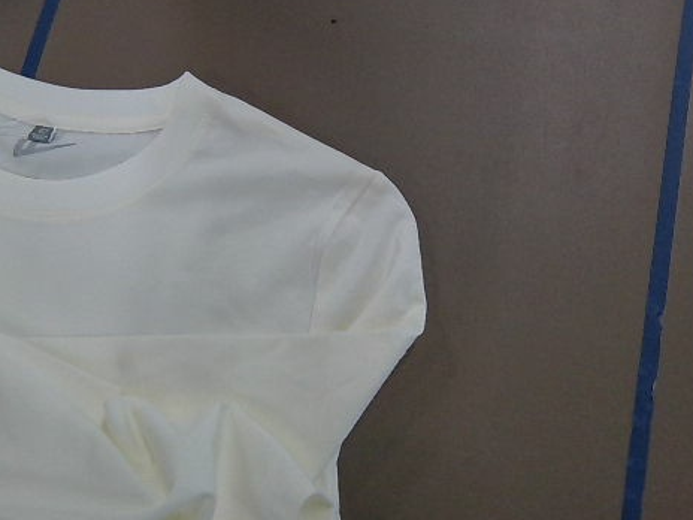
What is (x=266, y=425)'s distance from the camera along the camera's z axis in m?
0.38

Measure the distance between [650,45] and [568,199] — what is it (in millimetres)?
111

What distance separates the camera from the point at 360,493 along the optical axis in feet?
1.24

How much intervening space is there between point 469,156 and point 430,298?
88 millimetres

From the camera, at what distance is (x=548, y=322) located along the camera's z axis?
1.277 ft

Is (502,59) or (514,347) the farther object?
(502,59)

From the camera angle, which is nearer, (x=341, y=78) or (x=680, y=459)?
(x=680, y=459)

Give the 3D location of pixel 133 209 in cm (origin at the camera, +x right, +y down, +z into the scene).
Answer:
(-12.8, -3.0, 41.1)

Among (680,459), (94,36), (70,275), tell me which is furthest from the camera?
(94,36)

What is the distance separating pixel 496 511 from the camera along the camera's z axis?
37.4 cm

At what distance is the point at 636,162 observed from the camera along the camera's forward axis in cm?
40.2

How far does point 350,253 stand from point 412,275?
3.9 cm

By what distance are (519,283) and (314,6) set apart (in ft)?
0.70

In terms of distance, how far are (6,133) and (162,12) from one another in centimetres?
12.3

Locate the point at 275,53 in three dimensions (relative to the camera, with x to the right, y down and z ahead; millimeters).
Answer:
(-44, -130, 425)

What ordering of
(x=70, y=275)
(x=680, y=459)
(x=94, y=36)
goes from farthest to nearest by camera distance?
(x=94, y=36) > (x=70, y=275) > (x=680, y=459)

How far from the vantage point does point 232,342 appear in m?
0.39

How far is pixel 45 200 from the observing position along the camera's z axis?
41.4cm

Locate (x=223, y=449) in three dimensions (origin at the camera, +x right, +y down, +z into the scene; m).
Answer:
(-0.067, 0.103, 0.383)

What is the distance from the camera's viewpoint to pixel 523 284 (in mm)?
393

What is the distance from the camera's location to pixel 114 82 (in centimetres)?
42.7

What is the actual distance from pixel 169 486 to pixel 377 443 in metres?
0.11
